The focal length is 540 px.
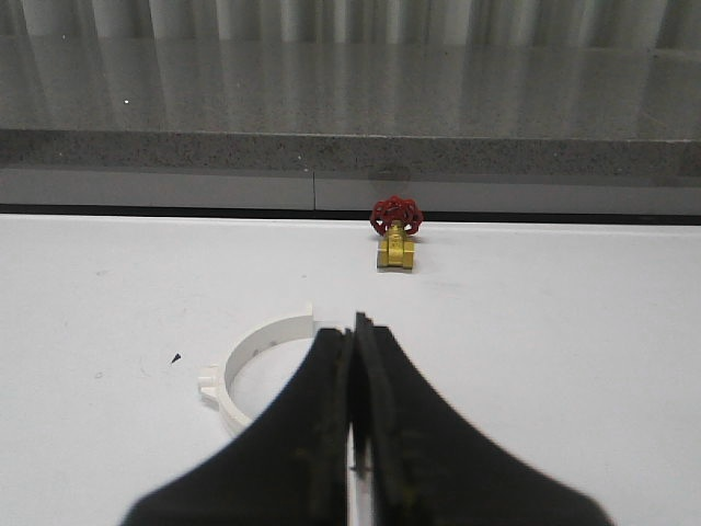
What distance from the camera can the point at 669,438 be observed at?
0.328m

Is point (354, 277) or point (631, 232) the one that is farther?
point (631, 232)

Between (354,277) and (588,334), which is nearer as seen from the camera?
(588,334)

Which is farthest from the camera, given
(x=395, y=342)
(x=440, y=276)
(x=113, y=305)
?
(x=440, y=276)

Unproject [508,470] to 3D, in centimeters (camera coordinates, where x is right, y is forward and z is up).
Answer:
(2.0, 6.7, -2.9)

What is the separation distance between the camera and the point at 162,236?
0.551 metres

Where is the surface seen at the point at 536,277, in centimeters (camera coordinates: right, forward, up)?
(16.7, 48.7, -3.5)

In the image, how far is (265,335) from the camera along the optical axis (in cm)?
39.8

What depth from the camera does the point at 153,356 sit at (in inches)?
15.44

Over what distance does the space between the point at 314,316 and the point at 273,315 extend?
34 mm

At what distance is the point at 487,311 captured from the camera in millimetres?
442

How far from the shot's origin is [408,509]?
6.2 cm

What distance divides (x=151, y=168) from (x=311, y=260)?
0.202 m

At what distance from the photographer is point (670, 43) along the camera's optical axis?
1.022 m

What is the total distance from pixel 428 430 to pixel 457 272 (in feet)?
1.394

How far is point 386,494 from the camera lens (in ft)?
0.220

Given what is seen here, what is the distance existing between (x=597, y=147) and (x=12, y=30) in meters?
1.098

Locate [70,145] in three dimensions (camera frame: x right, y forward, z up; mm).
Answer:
(-286, 552, 95)

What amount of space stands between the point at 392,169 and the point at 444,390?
26.2cm

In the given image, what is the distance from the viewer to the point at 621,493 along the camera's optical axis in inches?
11.65

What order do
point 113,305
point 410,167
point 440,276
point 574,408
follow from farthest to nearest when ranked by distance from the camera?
point 410,167, point 440,276, point 113,305, point 574,408

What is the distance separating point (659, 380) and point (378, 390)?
0.355 meters

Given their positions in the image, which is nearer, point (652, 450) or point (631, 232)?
point (652, 450)
